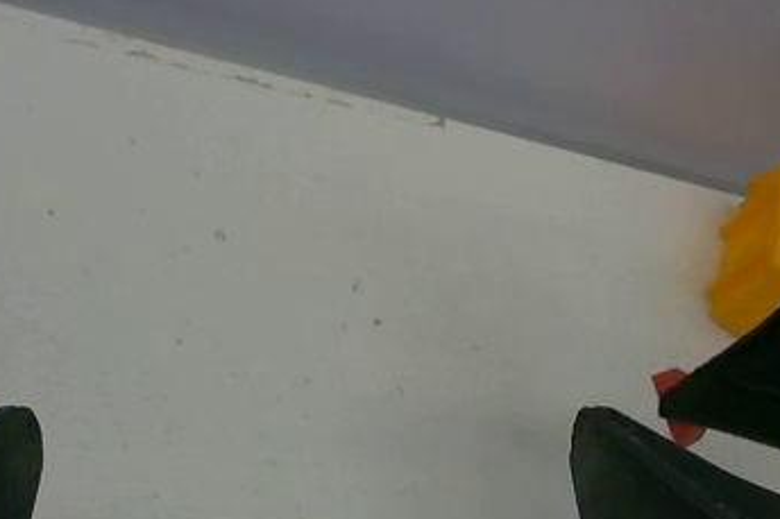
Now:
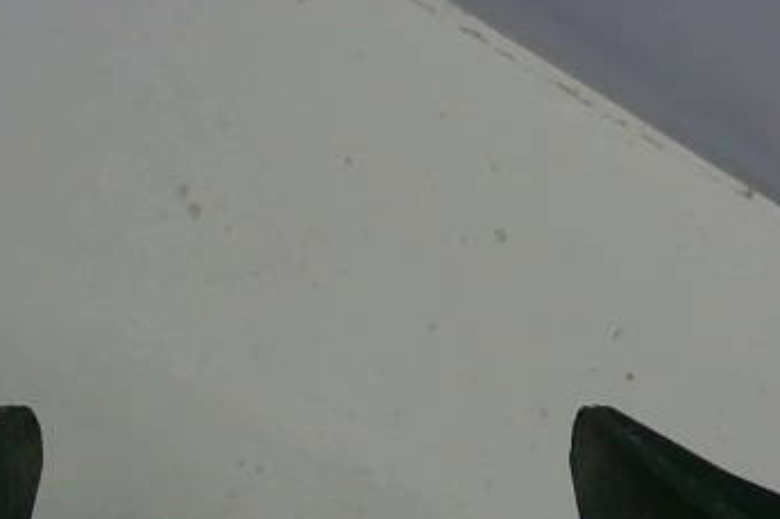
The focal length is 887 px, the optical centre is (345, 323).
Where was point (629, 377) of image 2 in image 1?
[376, 322]
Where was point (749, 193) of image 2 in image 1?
[441, 122]
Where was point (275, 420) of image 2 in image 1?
[50, 479]
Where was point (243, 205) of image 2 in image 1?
out of view
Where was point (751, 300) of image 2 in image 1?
[468, 217]
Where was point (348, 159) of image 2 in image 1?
[50, 212]
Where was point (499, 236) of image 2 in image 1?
[220, 236]
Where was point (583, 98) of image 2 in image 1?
[264, 83]
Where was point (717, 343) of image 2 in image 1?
[448, 265]
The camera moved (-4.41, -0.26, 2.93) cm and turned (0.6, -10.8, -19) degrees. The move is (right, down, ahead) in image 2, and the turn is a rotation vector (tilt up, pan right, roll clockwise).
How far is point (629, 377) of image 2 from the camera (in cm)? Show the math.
Same point in image 1: (376, 322)
Lens distortion: small
Corrected for the turn = (376, 322) rotated by (-0.6, 10.8, 19) degrees = (540, 370)
Disparity in x = 540 - 629 = -89 px
Pixels from centre = 540 - 345 = 195 px
Depth = (focal length · move right - pixels from centre · move ahead) / disparity = (887 · (-4.41) - 195 · 2.93) / (-89) = (-3911.67 - 571.35) / (-89) = -4483.02 / (-89) = 50.4 cm
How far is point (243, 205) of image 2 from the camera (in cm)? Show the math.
Same point in image 1: out of view, so can't triangulate
Depth by eye ≈ 43.8 cm
